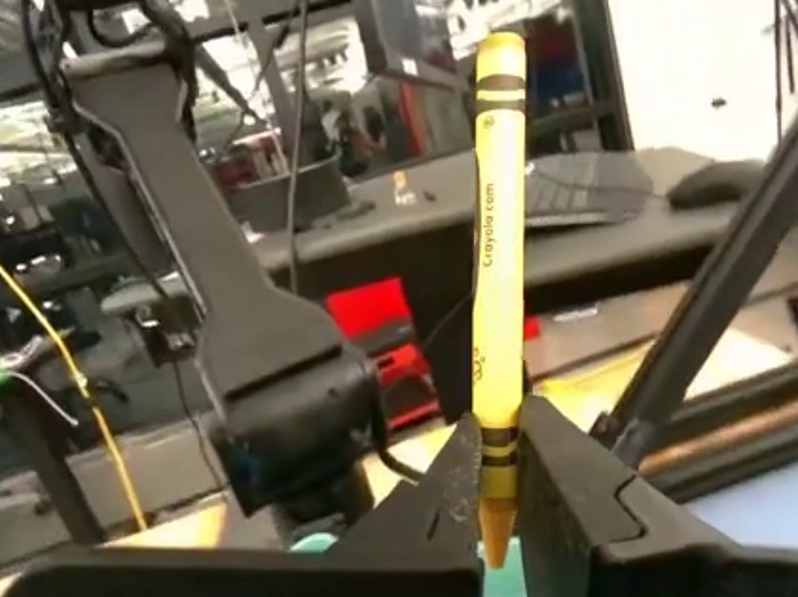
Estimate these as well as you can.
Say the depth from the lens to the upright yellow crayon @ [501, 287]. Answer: Its depth is about 9.6 cm.
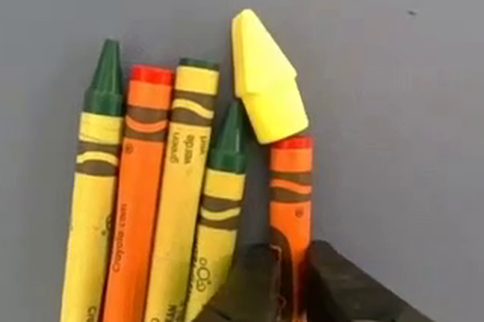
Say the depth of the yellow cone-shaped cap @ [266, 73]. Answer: Its depth is about 9.4 cm.
